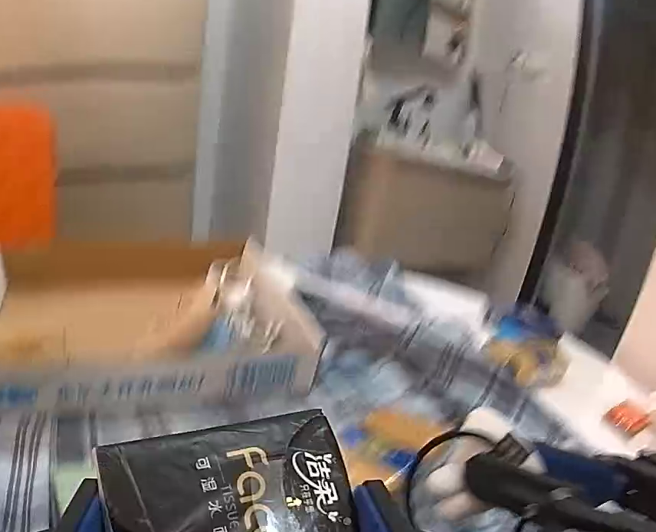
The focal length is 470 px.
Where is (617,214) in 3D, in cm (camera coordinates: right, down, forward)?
(207.6, -47.2, 290.6)

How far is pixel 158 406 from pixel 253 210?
3.966 ft

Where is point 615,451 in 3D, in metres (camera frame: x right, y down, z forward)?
(0.261, 0.140, 0.334)

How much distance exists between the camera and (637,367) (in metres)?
0.505

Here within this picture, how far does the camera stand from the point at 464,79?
2.120m

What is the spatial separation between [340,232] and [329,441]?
5.058 ft

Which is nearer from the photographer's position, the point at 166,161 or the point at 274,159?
the point at 166,161

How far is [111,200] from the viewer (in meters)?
1.021

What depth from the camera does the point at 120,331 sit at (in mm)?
340

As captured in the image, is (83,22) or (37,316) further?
(83,22)

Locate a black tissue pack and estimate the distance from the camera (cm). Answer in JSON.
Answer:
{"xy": [234, 523], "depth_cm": 9.6}

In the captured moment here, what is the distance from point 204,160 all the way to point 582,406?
154.4 centimetres

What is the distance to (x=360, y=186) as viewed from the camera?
1551 mm

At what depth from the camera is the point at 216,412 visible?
280 mm

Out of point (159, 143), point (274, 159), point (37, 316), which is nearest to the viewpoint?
point (37, 316)

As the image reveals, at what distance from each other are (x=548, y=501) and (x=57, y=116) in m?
1.078

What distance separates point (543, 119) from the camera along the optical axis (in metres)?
1.873

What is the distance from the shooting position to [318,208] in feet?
4.733
